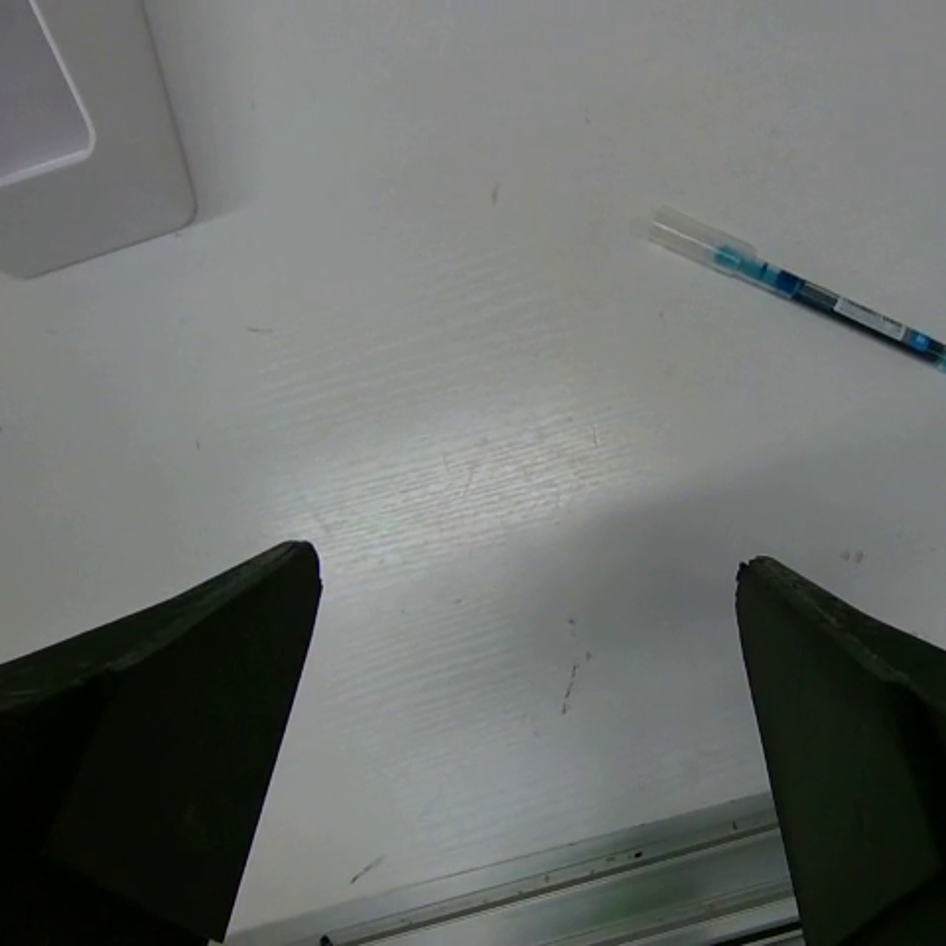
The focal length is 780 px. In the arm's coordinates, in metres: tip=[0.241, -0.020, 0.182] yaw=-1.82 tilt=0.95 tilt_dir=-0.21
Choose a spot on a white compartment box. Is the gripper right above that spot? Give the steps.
White compartment box: pixel (69, 186)
Going straight down, the gripper lands at: (564, 549)
Gap right in the picture ≈ -0.179 m
Gap up in the picture ≈ 0.130 m
Picture right, in the arm's axes = (cos(yaw), sin(yaw)) = (cos(-1.82), sin(-1.82)) = (-0.247, -0.969)
Picture up, in the arm's axes = (-sin(yaw), cos(yaw)) = (0.969, -0.247)
Move = gap right × picture right + gap up × picture up = -0.179 × (-0.247, -0.969) + 0.130 × (0.969, -0.247) = (0.170, 0.141) m
Goal = tip + move = (0.241, -0.020) + (0.170, 0.141) = (0.411, 0.121) m
Length of the move = √(0.170² + 0.141²) = 0.221 m
Lined up (within 0.02 m)? 0.221 ≥ 0.02, so no
